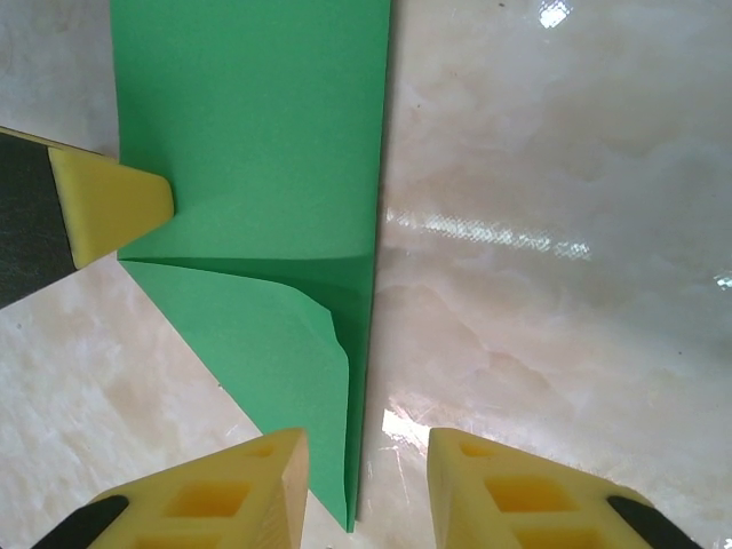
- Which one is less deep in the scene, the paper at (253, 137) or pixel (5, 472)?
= paper at (253, 137)
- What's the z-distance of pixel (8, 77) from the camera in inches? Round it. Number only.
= 10
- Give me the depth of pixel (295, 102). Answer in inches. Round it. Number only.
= 6
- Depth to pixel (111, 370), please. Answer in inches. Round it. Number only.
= 9
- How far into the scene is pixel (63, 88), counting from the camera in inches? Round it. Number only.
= 9
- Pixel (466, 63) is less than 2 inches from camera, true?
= No.
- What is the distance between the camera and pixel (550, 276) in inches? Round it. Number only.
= 5
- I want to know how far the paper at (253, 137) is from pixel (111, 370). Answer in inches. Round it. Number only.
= 6
